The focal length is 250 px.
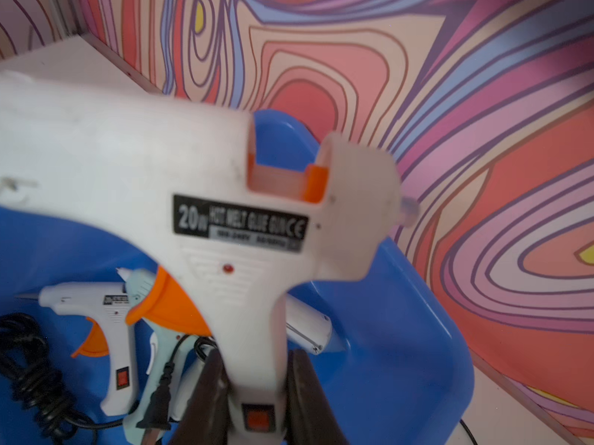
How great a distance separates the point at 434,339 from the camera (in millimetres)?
248

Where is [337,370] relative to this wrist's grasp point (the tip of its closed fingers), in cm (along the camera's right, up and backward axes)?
(5.7, -10.7, -20.0)

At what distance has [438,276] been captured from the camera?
389 millimetres

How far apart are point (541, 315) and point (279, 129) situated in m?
0.384

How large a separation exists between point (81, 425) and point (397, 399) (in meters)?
0.263

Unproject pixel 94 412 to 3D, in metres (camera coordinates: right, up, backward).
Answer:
(-0.186, -0.163, -0.204)

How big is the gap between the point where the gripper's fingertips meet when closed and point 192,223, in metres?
0.069

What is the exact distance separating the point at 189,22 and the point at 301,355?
1.343 feet

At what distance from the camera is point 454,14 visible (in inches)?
8.78

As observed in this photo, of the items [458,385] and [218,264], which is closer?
[218,264]

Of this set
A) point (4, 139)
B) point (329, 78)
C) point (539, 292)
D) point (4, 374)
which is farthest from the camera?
point (539, 292)

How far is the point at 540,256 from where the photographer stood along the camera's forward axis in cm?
31.0

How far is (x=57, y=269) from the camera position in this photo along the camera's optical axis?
22.8cm

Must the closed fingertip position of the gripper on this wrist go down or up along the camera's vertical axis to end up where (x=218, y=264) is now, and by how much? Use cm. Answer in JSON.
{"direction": "up", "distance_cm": 4.2}

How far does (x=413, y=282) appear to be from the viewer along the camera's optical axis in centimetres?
25.4

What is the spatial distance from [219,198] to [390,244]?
0.239 metres

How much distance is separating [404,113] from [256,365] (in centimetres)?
28.8

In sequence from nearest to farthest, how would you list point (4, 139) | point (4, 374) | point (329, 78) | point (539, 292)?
point (4, 139) < point (4, 374) < point (329, 78) < point (539, 292)

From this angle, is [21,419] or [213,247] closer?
[213,247]

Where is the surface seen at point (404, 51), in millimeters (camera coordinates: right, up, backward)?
(99, 150, -251)

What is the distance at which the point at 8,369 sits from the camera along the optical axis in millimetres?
178

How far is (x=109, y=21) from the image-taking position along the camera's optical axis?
1.246 ft

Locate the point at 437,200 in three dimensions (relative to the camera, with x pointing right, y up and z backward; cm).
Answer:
(16.5, 2.5, -32.5)

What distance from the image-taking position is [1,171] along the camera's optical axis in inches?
1.54

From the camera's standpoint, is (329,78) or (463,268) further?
(463,268)

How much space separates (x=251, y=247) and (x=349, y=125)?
0.298 m

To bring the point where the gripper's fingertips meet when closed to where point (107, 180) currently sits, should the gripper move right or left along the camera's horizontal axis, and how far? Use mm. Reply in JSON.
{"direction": "left", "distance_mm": 23}
